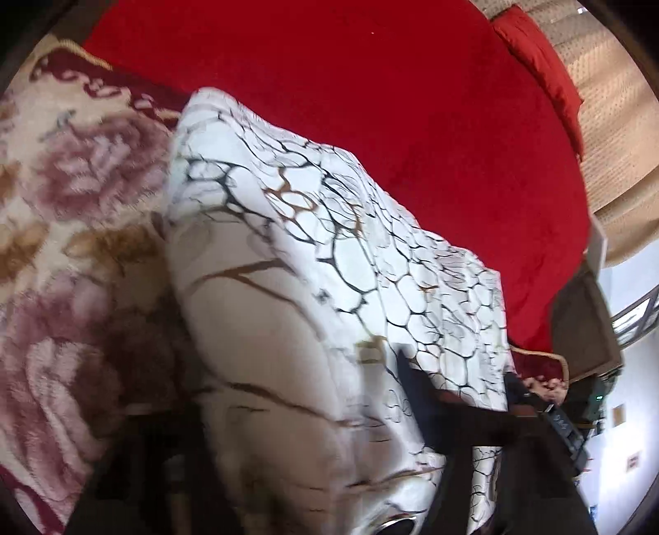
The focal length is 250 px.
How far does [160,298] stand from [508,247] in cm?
54.3

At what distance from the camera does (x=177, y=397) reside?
85 mm

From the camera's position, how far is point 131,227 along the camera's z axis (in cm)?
10.1

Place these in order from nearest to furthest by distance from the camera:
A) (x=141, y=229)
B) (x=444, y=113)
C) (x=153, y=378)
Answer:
(x=153, y=378), (x=141, y=229), (x=444, y=113)

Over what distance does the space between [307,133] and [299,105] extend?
40mm

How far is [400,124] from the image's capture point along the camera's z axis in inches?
11.24

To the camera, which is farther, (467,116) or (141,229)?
(467,116)

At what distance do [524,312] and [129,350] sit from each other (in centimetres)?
74.0

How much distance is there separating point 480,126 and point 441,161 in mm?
123

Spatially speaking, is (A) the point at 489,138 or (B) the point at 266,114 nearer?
(B) the point at 266,114

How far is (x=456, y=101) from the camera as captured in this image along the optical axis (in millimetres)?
285

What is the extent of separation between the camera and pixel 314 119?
256 mm

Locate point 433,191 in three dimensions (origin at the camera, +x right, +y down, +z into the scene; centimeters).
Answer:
(15.3, -13.2, 33.2)

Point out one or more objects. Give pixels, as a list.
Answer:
- large button [396,527]
- red pillow [544,70]
- floral plush blanket [70,247]

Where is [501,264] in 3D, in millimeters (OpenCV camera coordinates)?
(348, -34, 423)

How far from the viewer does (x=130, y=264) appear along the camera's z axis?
3.72 inches

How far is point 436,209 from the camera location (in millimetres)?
342

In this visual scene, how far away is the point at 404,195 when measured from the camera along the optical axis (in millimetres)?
322
